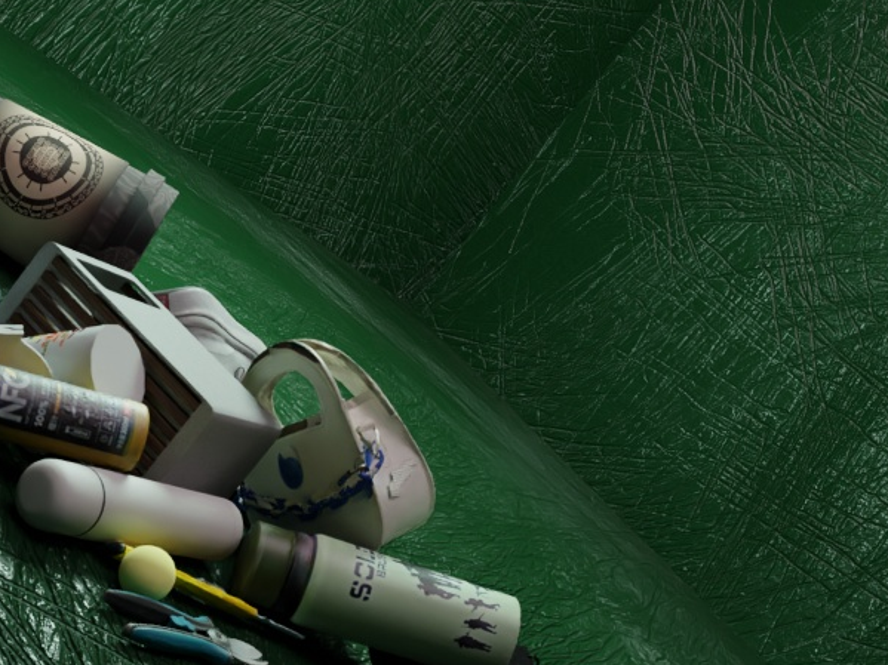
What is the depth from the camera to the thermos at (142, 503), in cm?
101.8
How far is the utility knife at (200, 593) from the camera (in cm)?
103.2
